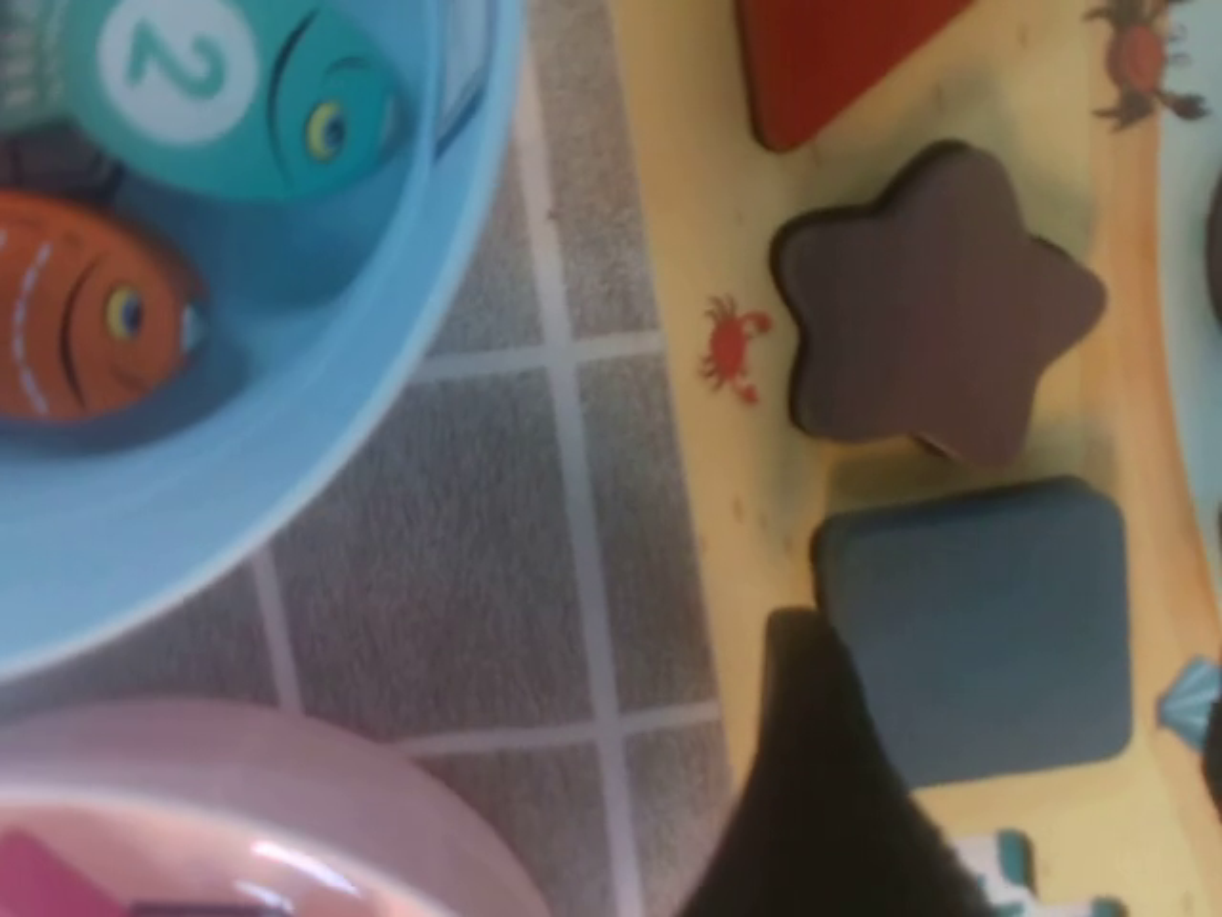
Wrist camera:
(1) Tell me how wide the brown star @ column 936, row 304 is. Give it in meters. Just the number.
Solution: 0.034
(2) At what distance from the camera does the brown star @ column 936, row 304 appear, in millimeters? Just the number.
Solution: 131
